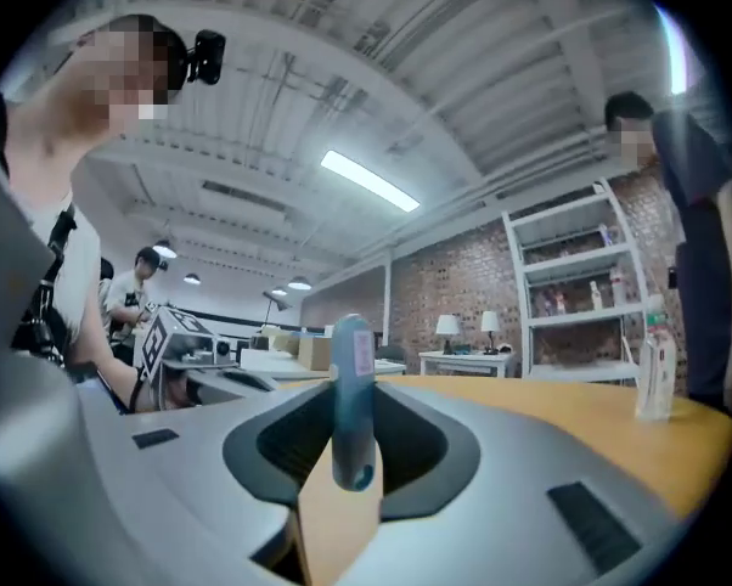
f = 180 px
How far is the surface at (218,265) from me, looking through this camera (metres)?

Somewhere near 4.204 metres.

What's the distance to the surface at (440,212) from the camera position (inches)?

Roughly 87.6 inches.

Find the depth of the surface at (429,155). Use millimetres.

1758 millimetres, roughly.

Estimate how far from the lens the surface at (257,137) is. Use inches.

It's 58.2 inches away.

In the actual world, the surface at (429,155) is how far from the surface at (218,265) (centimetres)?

Roughly 550.8 centimetres in a straight line.

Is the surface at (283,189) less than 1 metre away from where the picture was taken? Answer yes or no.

No

